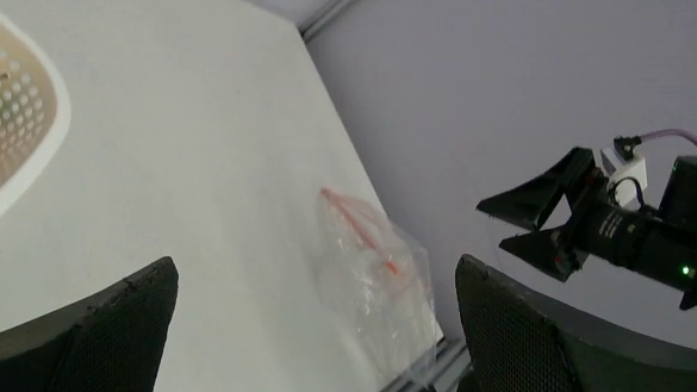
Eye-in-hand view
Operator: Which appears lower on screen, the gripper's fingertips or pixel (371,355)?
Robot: Pixel (371,355)
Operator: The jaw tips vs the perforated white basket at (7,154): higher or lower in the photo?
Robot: Lower
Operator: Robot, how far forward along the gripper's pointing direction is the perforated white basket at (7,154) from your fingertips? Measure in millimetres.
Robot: Approx. 173mm
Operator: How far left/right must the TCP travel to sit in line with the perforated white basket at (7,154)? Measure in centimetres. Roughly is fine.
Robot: Left: 23cm
